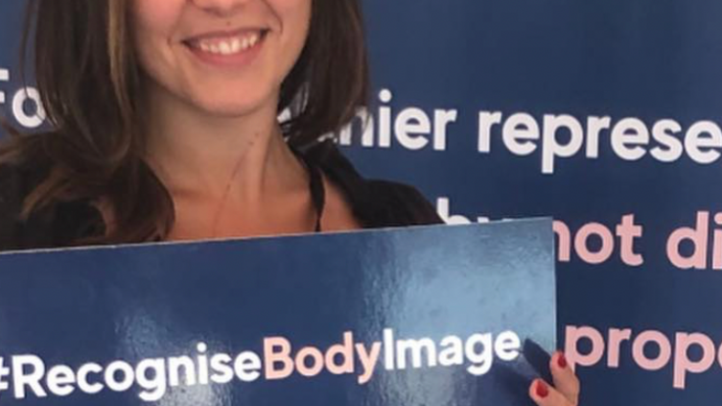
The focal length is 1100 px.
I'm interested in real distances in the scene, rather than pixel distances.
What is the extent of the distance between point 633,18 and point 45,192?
0.73 metres

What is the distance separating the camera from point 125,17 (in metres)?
1.03

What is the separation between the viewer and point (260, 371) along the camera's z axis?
3.26ft

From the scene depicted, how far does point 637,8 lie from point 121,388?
2.54ft

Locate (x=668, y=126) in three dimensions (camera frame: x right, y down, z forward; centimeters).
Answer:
(38, -10, 137)

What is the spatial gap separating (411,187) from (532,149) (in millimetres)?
171

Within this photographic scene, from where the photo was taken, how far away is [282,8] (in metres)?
1.05

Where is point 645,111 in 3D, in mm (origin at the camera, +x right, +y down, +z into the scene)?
(355, -114, 1366)

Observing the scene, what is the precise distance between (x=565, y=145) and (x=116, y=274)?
25.6 inches

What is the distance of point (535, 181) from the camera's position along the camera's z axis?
1.40 meters

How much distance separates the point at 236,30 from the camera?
3.40 ft

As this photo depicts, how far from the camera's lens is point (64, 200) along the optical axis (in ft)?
3.54

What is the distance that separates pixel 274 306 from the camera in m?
0.99

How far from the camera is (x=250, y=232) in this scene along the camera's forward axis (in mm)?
1170

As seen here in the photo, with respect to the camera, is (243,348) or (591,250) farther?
(591,250)

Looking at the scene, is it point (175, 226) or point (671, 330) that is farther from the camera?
point (671, 330)

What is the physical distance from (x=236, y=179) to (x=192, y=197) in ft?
0.16

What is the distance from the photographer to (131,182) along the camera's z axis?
110 centimetres

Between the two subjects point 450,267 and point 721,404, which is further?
point 721,404

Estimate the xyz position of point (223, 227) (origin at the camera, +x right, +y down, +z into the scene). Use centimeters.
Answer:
(-14, 3, 116)

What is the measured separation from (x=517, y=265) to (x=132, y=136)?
1.31 feet
